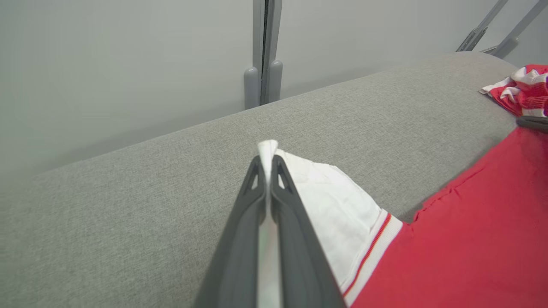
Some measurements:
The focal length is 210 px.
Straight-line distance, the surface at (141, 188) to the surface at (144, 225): 1.7 in.
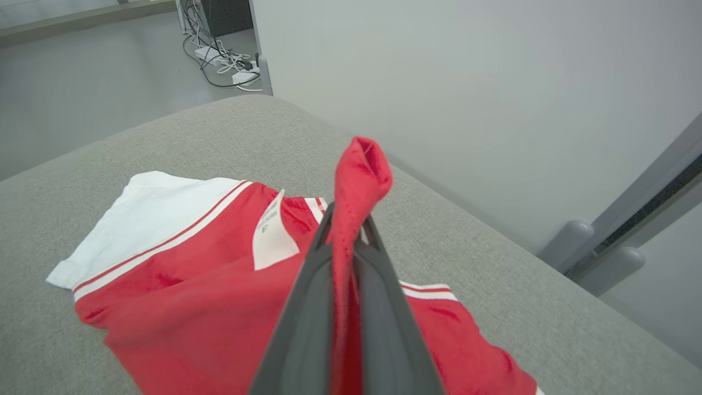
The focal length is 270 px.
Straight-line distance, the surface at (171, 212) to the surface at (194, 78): 63.8 in.
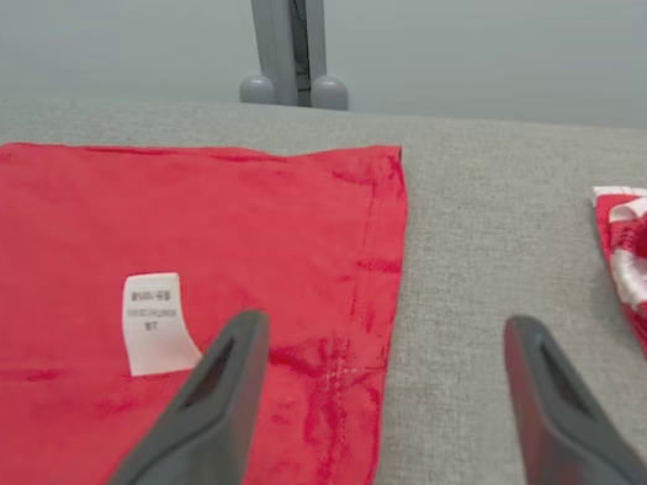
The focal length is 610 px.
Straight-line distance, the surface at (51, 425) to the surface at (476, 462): 5.0 in.
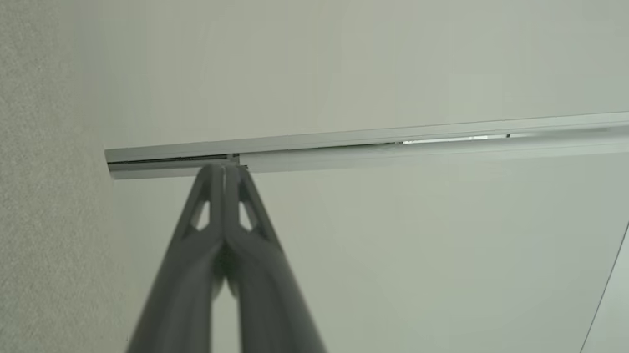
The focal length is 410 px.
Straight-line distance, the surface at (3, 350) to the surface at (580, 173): 36.3 in.
